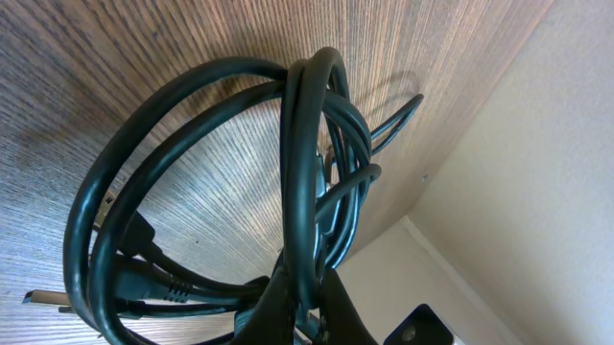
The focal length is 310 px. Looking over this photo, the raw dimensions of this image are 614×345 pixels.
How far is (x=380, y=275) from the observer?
0.91 meters

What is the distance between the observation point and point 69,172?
0.404ft

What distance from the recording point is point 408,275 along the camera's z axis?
0.90 metres

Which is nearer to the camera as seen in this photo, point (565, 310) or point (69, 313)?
point (69, 313)

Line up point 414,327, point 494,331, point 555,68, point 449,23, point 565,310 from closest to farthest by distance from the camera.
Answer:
point 414,327
point 449,23
point 555,68
point 565,310
point 494,331

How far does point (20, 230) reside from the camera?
0.13m

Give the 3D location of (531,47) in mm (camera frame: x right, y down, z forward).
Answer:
(264, -148, 362)

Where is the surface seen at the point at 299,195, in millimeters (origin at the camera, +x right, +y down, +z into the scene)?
(-2, 6, 81)

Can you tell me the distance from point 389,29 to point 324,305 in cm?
16.6

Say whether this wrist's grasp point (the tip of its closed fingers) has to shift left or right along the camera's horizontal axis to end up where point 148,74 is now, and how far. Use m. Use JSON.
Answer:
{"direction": "left", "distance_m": 0.057}

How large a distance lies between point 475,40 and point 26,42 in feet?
0.99

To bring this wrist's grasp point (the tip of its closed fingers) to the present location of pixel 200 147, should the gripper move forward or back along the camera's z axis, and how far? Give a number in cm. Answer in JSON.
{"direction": "forward", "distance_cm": 6.4}

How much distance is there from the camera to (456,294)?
868 millimetres

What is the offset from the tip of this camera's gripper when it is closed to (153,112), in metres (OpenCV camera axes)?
(-0.049, -0.053, 0.004)

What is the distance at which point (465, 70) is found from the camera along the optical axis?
311 millimetres

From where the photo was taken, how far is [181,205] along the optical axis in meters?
0.19

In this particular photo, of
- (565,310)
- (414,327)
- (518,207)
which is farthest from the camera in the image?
(565,310)

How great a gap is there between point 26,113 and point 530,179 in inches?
22.98

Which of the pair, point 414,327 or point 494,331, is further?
point 494,331

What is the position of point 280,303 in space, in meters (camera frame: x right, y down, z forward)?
(-0.006, 0.029, 0.070)

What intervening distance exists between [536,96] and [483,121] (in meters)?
0.10

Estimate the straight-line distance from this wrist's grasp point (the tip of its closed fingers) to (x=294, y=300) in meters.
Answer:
0.01

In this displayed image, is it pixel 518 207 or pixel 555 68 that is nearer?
pixel 555 68

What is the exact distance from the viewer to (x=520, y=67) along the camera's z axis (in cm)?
38.9

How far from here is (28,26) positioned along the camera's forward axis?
8.2cm

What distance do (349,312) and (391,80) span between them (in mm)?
200

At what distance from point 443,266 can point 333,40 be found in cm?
90.3
